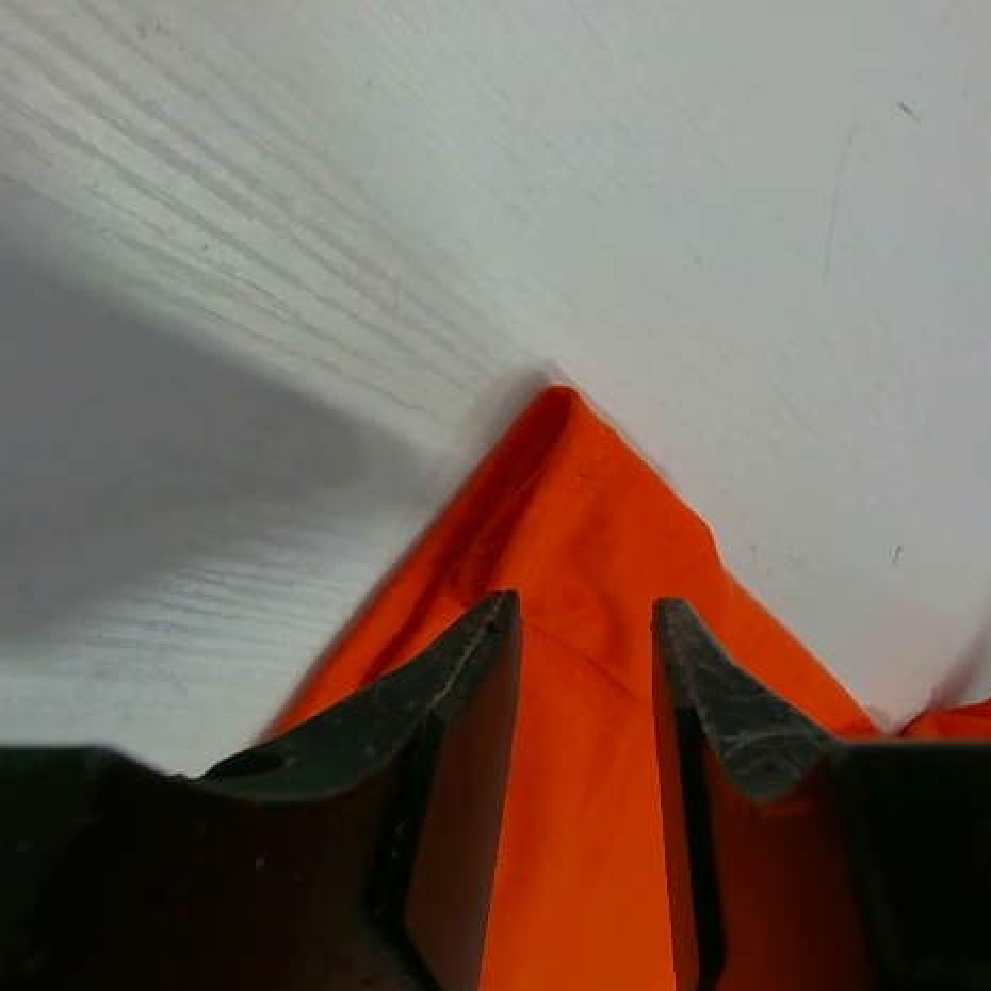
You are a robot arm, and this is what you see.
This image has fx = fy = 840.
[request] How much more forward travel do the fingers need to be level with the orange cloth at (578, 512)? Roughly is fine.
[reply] Roughly 3cm.
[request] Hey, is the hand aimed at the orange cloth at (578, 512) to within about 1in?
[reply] Yes.
